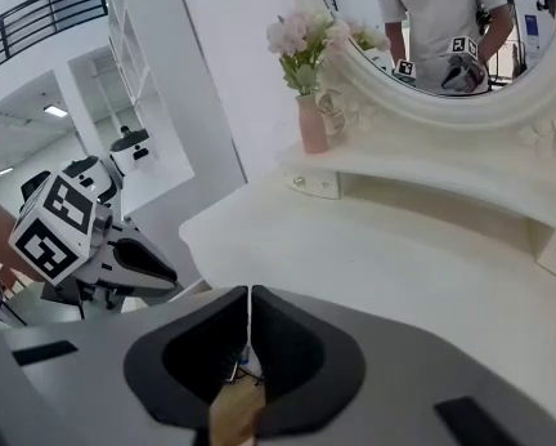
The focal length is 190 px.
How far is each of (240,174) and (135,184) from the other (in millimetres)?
655

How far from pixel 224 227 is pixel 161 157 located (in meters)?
1.328

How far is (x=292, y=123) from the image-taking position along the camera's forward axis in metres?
0.552

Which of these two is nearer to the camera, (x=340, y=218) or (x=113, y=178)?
(x=340, y=218)

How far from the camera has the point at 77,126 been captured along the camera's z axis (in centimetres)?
148.4

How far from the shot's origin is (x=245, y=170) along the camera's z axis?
964mm

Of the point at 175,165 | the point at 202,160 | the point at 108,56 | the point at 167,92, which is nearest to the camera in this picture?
the point at 167,92

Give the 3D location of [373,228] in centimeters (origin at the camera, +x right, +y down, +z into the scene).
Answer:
(17.4, 1.3, 34.4)

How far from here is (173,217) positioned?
0.818 m

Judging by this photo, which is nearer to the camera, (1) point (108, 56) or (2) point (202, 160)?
(2) point (202, 160)

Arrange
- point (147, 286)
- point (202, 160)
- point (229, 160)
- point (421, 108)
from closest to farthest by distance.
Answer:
point (147, 286), point (421, 108), point (202, 160), point (229, 160)

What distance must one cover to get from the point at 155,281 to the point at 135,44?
1150mm

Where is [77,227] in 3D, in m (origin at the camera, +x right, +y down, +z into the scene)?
(-0.181, 0.011, 0.127)

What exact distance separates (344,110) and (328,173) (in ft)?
0.496

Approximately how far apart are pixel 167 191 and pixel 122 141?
1.481 metres

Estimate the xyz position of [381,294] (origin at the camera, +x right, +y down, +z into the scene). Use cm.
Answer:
(14.1, 9.9, 25.2)

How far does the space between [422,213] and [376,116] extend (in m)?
0.211

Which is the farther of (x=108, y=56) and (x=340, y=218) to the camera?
(x=108, y=56)

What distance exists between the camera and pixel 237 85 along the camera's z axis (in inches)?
24.17

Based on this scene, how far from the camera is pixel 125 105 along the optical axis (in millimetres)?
3102

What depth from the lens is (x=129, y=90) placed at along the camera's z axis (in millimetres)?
1003

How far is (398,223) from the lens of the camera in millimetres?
337

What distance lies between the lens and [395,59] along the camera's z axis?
28.1 centimetres
